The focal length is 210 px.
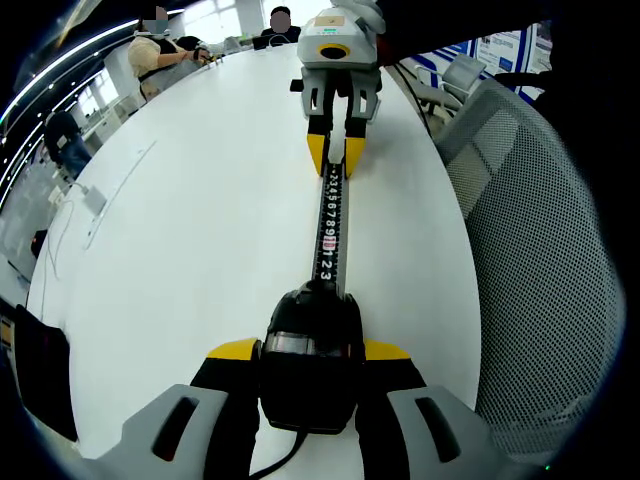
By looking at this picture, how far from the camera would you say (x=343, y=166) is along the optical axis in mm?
235

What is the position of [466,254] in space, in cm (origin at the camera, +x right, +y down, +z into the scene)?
(16.2, 1.1, 18.6)

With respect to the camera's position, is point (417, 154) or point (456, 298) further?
point (417, 154)

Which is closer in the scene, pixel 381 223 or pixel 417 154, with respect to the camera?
pixel 381 223

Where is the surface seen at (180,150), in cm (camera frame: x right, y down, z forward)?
(-25.3, -17.6, 31.0)

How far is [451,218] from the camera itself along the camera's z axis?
0.674 feet

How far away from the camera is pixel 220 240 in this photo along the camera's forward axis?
204mm

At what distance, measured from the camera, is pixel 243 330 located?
6.30 inches

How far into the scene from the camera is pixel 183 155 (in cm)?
29.8

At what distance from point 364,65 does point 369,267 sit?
207 mm

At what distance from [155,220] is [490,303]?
434mm

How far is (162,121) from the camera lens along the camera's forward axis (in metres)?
0.42

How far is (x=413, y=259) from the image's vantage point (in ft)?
0.60

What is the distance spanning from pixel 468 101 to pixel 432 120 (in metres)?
1.77

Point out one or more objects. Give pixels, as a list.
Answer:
- mesh chair (540, 260)

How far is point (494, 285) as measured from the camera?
0.17 meters

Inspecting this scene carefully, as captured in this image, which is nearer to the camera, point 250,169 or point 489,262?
point 489,262

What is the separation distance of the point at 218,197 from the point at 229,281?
113 millimetres
